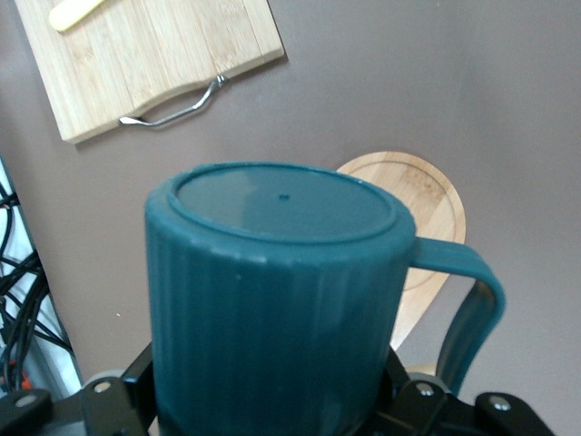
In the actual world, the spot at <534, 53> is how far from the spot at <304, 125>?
Estimated: 21 centimeters.
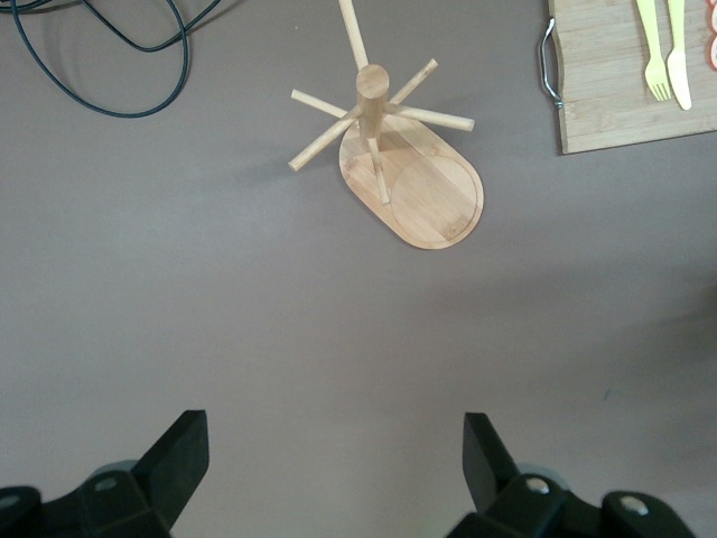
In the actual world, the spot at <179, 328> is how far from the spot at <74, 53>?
Estimated: 40 centimeters.
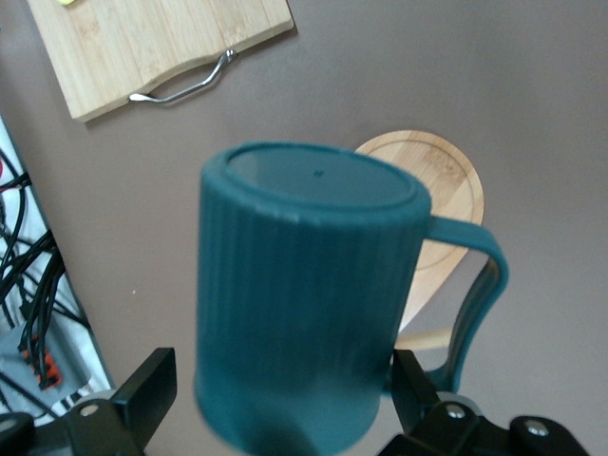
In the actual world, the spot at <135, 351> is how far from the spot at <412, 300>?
Estimated: 30 centimeters.
